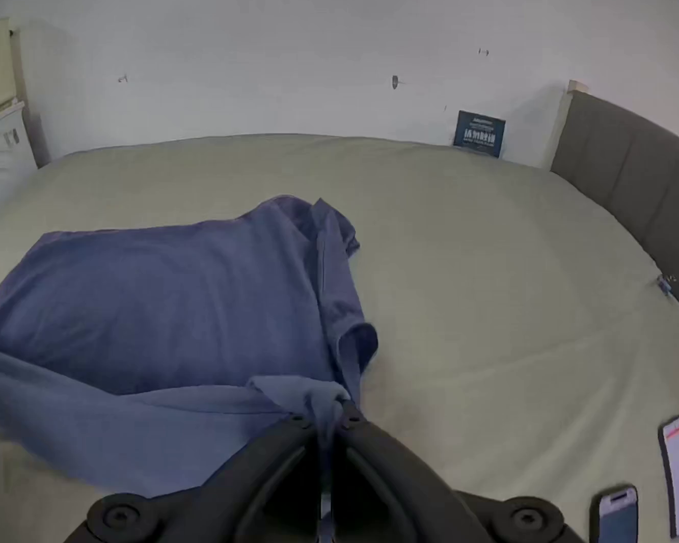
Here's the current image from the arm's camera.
1. Work out how far point (517, 431) is from the camera's viewpoint.
A: 20.6 cm B: 10.9 cm C: 39.1 cm D: 5.7 cm
A: 20.6 cm
2. Camera-to-point (305, 132) range?
A: 88.3 cm B: 144.4 cm C: 235.9 cm
A: 88.3 cm
3. depth from camera for point (445, 319)
A: 15.7 cm B: 4.2 cm C: 8.1 cm D: 30.4 cm
D: 30.4 cm
4. So which is further, point (506, 488) or point (410, 93)?
A: point (410, 93) B: point (506, 488)
A: point (410, 93)
5. Do you think point (490, 497) or point (390, 154) is closer to the camera?
A: point (490, 497) B: point (390, 154)
A: point (490, 497)
